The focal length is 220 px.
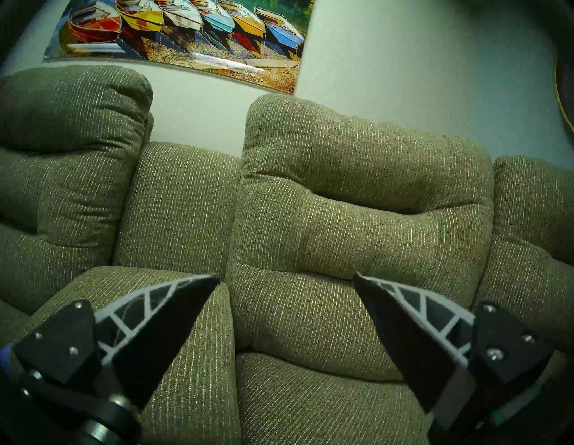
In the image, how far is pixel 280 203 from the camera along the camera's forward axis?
51.3 cm

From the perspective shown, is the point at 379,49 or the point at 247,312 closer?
the point at 247,312

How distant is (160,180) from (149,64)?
58.1cm

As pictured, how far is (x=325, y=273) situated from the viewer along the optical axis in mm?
522

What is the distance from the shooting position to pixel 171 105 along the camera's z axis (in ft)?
2.632

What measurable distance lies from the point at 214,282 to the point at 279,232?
15.71 inches

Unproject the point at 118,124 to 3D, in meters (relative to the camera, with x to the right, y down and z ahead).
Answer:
(-0.401, -0.227, 0.470)

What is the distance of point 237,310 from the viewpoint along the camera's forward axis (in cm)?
48.7

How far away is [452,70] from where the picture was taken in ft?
3.418

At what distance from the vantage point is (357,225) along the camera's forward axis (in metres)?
0.503

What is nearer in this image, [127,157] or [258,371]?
[258,371]

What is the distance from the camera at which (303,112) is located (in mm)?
539

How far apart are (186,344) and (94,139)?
0.492 metres

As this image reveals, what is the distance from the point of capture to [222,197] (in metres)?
0.612

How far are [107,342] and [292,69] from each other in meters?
1.064

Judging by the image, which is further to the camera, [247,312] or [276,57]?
[276,57]

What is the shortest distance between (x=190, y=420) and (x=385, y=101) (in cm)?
127.5

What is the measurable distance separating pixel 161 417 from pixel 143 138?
2.237 feet

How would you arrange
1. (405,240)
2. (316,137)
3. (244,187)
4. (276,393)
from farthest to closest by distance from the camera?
(244,187), (316,137), (405,240), (276,393)

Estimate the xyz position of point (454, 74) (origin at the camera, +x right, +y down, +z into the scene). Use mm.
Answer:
(1003, -843, 1050)

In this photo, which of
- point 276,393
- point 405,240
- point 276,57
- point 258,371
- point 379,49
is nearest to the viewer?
point 276,393

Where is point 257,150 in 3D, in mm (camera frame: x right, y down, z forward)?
(-69, -178, 567)

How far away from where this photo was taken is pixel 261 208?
51.9 centimetres
